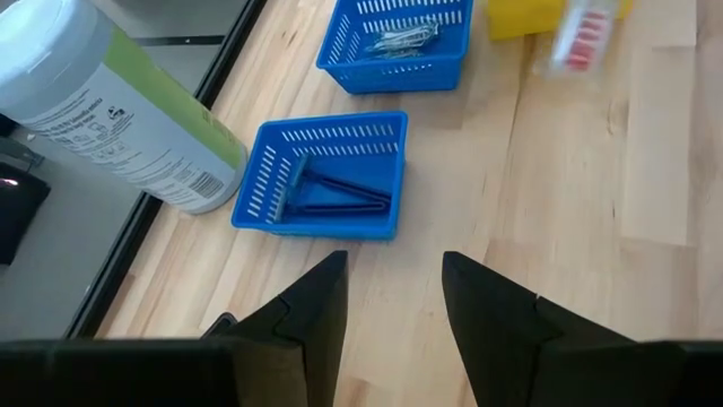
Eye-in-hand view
Q: Lateral offset direction of the yellow bin at pixel x=521, y=17 relative to the TCP: left or right? Tell me briefly.
A: It's right for the yellow bin at pixel x=521, y=17.
Q: The blue bin at pixel x=350, y=143 sideways from the fingers: how far? Tell me briefly.
A: Just about 2.5 cm left.
Q: how far forward must the claw go to be level with the blue bin at pixel x=350, y=143
Tell me briefly.
A: Roughly 26.7 cm.
